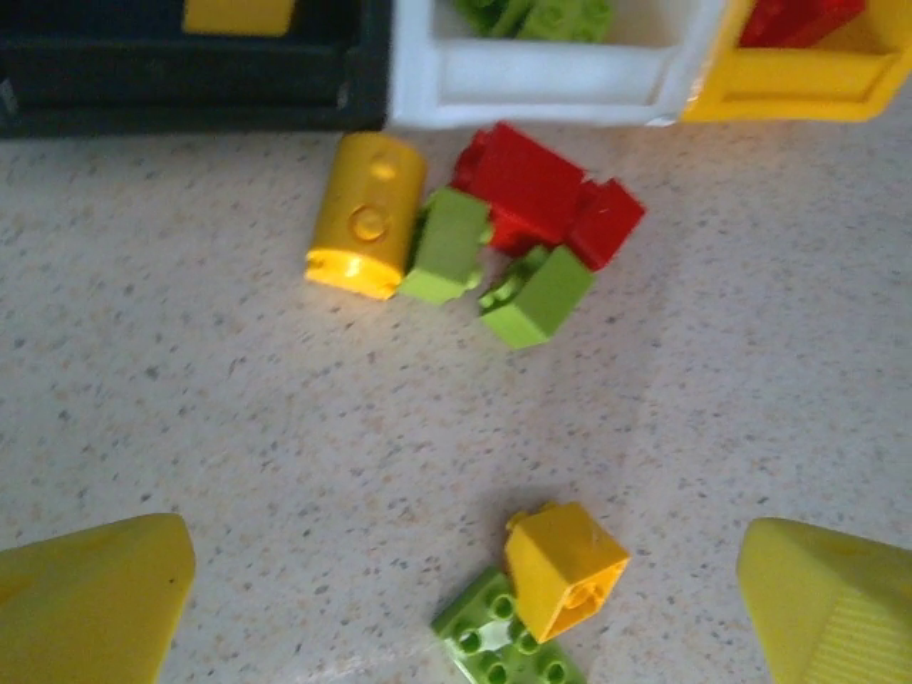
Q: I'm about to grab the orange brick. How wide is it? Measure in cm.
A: 3.9 centimetres
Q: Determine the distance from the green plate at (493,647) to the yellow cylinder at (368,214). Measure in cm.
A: 15.6 centimetres
